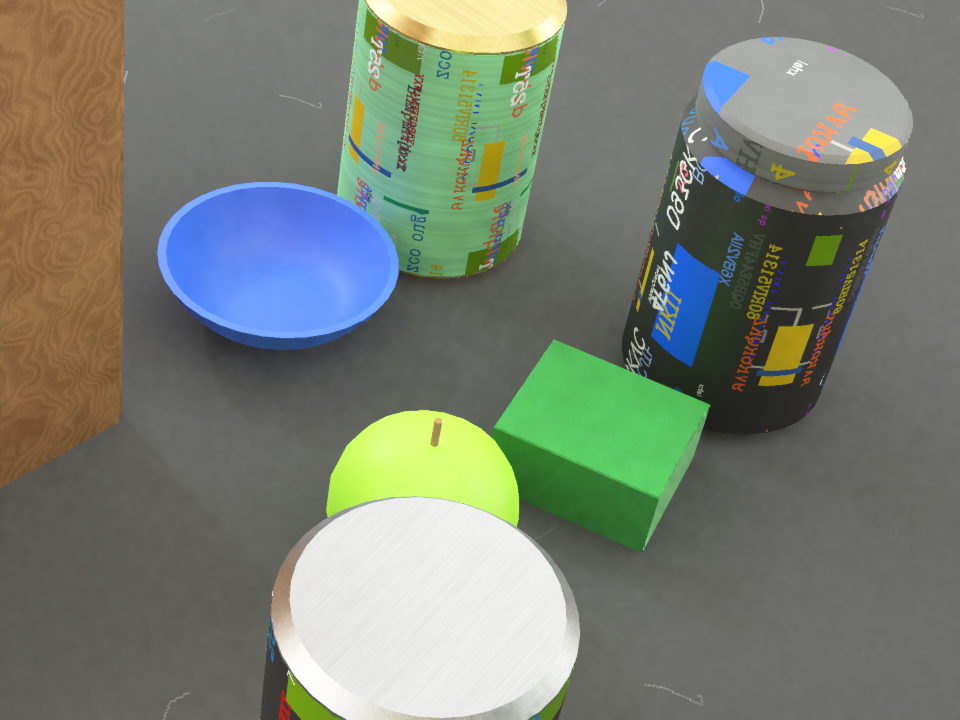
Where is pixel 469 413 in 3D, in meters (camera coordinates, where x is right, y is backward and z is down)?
(-0.004, -0.618, 0.019)

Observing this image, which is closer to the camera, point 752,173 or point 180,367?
point 752,173

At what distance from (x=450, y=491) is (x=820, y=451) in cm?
17.2

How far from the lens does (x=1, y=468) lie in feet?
1.83

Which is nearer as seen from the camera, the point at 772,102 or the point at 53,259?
the point at 53,259

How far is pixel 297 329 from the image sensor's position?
631mm

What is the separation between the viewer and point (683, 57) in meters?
0.81

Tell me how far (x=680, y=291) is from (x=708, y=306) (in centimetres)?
1.2

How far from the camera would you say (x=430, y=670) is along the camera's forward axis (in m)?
0.40

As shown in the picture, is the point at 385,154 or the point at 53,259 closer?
the point at 53,259

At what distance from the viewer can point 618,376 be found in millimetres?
602

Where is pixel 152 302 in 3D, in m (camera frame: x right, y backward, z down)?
(-0.120, -0.636, -0.021)

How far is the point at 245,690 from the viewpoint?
51.9 cm

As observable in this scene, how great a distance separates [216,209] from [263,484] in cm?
12.2

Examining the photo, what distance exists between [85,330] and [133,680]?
0.365 feet

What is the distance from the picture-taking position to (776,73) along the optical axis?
574mm

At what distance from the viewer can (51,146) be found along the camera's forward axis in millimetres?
491
